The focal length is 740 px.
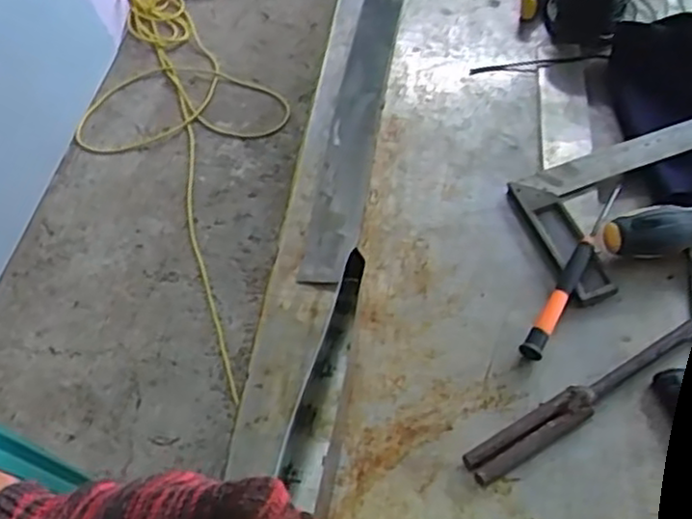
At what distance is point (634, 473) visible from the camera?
0.425m

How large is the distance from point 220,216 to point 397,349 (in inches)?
43.96

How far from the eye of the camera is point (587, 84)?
24.29 inches

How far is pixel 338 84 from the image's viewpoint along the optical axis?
62.9cm

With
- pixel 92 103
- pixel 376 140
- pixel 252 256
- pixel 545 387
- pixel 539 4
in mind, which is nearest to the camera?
pixel 545 387

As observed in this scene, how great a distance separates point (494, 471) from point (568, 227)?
0.623ft

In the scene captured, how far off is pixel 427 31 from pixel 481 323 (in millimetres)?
312

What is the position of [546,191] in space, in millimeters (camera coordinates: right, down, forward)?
(149, -50, 545)

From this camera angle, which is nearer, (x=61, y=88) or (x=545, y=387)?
(x=545, y=387)

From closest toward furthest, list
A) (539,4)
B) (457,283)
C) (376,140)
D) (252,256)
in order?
1. (457,283)
2. (376,140)
3. (539,4)
4. (252,256)

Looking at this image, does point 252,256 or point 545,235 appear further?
point 252,256

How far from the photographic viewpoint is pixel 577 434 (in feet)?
1.437

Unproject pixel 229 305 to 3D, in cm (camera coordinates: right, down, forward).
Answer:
(-22.2, 8.8, 141.1)

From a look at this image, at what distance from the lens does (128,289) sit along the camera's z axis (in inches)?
57.29

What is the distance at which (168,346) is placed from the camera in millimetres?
1355

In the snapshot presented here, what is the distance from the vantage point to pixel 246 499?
252 millimetres

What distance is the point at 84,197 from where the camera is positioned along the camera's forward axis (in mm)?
1607

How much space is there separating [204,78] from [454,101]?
52.46 inches

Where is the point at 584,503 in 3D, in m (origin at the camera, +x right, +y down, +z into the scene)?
(0.135, 0.138, 0.417)

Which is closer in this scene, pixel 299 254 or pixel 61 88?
pixel 299 254

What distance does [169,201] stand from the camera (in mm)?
1604

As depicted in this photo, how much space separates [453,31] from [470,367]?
0.348 metres

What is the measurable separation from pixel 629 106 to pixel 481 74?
0.124m
